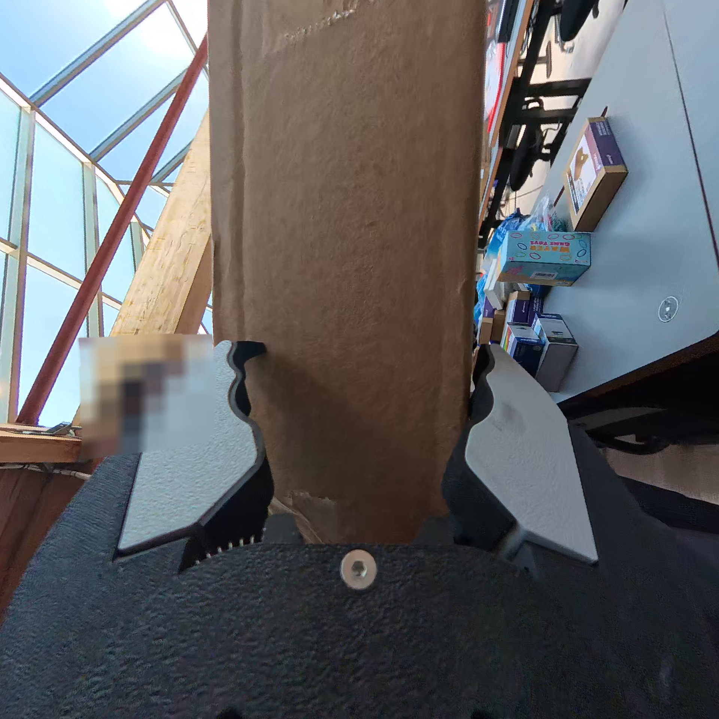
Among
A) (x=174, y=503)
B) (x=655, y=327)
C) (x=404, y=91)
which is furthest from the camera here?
(x=655, y=327)

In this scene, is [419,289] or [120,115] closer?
[419,289]

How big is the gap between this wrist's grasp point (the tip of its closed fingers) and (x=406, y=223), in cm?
5.7

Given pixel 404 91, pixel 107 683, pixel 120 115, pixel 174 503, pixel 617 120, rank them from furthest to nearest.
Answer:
pixel 120 115 → pixel 617 120 → pixel 404 91 → pixel 174 503 → pixel 107 683

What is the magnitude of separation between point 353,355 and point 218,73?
0.447 feet

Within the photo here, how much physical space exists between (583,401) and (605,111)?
62.5 cm

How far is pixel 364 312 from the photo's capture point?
0.114 meters

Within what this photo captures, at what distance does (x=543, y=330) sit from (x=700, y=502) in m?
0.404

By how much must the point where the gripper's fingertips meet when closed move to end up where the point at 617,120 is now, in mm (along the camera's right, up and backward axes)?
(512, 464, -454)

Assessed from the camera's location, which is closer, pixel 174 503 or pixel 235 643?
pixel 235 643

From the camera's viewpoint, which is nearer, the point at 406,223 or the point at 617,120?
the point at 406,223

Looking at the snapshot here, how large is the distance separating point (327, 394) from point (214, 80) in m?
0.145

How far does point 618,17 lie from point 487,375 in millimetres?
3307

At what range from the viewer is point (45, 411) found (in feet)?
8.363

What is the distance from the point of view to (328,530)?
132 mm

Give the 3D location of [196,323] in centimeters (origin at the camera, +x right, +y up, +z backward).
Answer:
(-129.9, 28.5, -240.2)

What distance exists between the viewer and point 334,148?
0.113 m

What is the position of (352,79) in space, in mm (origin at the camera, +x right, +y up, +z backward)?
(-2, 100, -108)

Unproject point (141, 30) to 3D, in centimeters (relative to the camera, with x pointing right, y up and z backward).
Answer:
(-299.5, 451.7, -414.2)

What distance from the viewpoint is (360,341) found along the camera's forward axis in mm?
115

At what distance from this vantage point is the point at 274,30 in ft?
0.388

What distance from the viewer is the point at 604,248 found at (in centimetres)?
59.0

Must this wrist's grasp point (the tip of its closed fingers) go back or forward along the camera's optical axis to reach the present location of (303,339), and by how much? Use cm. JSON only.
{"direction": "back", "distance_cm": 2.1}

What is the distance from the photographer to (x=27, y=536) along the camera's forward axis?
195.1cm

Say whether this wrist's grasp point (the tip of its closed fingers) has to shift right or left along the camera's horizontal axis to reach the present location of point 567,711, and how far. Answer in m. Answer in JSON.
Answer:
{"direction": "right", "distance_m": 0.026}

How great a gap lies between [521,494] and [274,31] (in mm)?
180

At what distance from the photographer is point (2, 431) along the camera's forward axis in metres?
1.645
